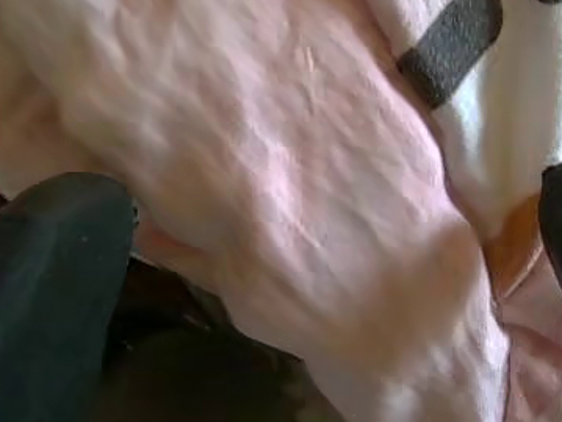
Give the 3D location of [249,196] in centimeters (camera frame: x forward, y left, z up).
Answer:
(9.6, 0.5, 0.2)

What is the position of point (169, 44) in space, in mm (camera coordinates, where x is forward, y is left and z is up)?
(95, 16, 25)

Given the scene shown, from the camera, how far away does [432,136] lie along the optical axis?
103 millimetres

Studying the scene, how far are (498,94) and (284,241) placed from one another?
44 mm

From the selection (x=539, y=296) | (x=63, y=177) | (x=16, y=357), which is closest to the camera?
(x=16, y=357)

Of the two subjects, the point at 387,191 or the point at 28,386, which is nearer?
the point at 28,386

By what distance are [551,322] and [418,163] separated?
45 mm

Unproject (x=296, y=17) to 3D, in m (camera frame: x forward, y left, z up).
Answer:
(0.094, -0.002, 0.029)

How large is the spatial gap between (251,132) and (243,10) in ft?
0.058

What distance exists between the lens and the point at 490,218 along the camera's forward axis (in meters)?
0.113

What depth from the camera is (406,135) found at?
0.321ft

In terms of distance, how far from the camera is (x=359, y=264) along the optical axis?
99 mm

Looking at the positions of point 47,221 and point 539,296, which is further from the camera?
point 539,296

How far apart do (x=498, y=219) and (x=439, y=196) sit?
0.062 feet

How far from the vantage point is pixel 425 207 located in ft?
0.329

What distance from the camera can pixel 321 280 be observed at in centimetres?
9.9

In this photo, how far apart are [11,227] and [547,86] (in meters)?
0.085

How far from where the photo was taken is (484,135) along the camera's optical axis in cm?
10.5

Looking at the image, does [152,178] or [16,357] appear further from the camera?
[152,178]

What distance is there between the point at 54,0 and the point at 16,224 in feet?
0.132

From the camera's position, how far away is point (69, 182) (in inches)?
3.51

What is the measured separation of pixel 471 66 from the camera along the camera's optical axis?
0.100 m

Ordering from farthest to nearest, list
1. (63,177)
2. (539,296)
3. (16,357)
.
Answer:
(539,296) > (63,177) > (16,357)
